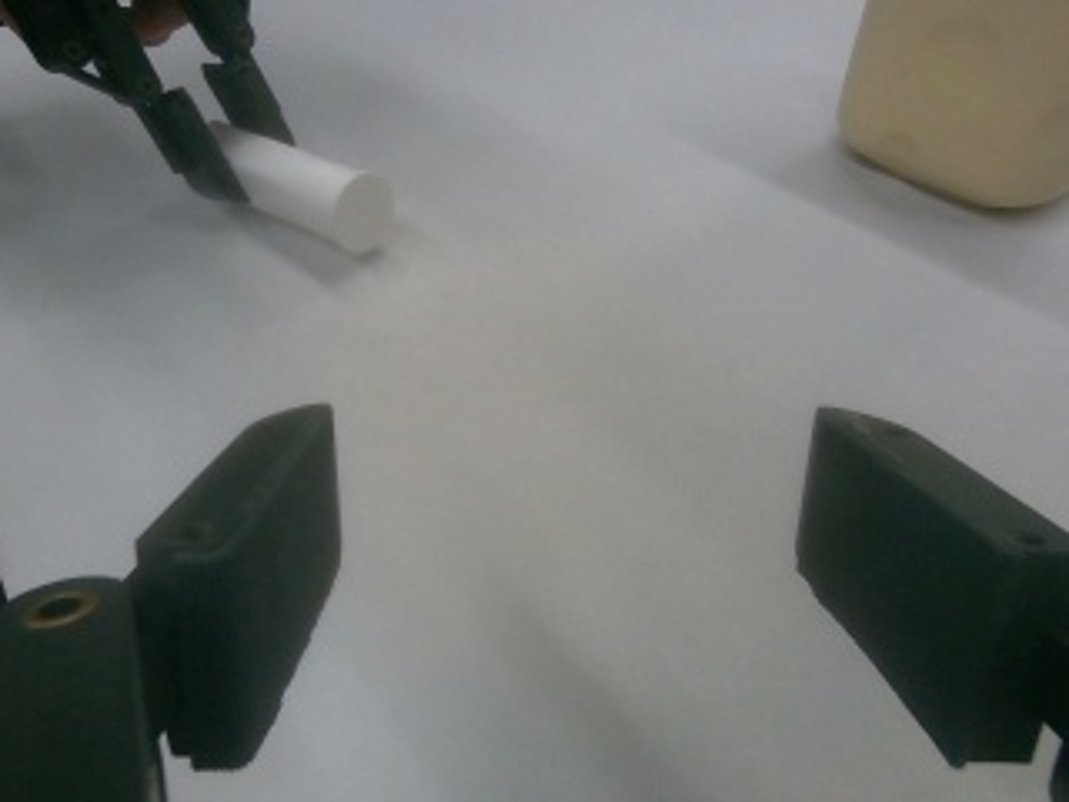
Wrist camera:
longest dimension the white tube 6cm
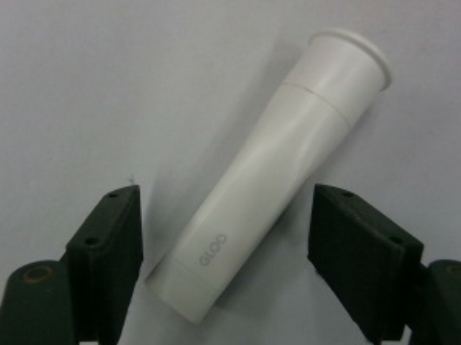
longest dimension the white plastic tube 9cm
